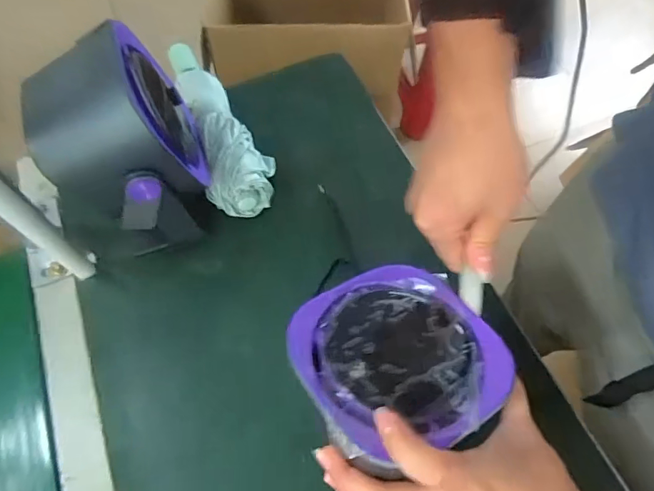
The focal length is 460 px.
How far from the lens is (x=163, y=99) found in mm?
440

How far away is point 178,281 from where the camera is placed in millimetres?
494

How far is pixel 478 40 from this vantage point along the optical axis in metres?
0.27

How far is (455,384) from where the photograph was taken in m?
0.31

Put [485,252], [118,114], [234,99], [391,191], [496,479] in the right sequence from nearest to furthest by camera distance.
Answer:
[496,479], [485,252], [118,114], [391,191], [234,99]

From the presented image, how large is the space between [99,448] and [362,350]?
26.5 centimetres

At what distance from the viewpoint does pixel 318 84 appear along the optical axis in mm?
621

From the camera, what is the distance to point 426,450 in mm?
268

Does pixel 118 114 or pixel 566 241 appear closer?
pixel 118 114

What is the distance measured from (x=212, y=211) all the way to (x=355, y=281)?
21.0cm

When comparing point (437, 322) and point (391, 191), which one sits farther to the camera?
point (391, 191)

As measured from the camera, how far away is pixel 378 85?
1374 mm

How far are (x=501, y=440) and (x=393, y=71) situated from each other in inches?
48.41

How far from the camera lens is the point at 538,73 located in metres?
0.33

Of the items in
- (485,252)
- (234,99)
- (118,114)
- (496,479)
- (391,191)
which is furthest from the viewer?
(234,99)

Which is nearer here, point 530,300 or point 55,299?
point 55,299

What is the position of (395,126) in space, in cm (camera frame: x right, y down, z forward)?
(23.6, -40.7, 155.5)

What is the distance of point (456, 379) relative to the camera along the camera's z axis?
1.021 ft

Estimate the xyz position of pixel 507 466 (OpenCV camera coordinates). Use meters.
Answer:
(0.112, 0.136, 0.286)

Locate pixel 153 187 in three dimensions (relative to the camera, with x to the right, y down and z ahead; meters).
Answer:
(-0.149, -0.050, 0.397)

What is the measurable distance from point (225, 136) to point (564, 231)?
1.385ft

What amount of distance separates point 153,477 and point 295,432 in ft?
0.41

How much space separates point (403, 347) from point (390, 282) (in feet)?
0.21
